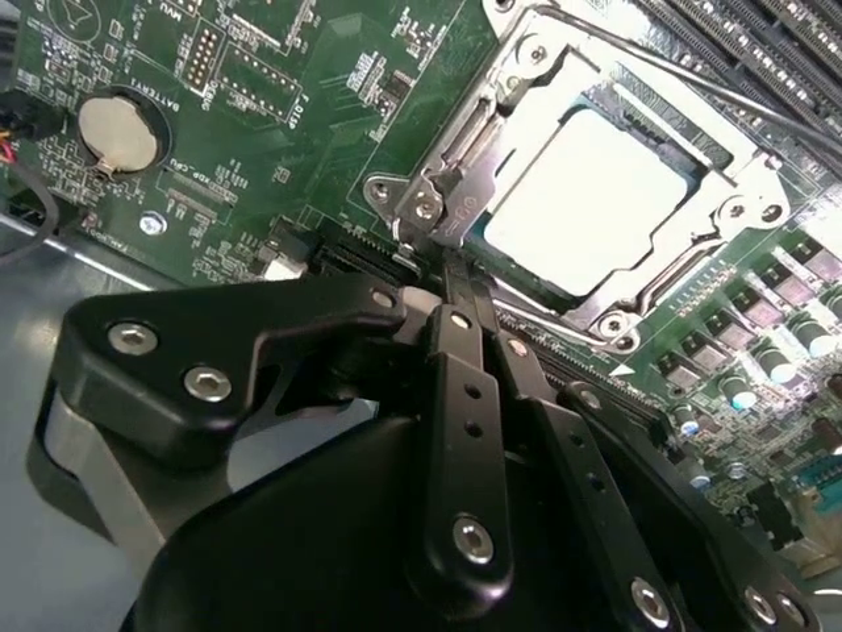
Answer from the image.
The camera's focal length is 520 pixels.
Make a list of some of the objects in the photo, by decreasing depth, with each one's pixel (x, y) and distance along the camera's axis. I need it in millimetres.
1. silver screw: [736, 470], 202 mm
2. silver screw: [151, 223], 154 mm
3. silver screw: [379, 191], 148 mm
4. silver screw: [424, 210], 143 mm
5. green motherboard: [272, 111], 136 mm
6. black memory slot: [703, 37], 120 mm
7. silver screw: [790, 607], 80 mm
8. silver screw: [757, 603], 77 mm
9. silver screw: [124, 337], 70 mm
10. silver screw: [204, 383], 70 mm
11. silver screw: [646, 598], 65 mm
12. silver screw: [471, 539], 63 mm

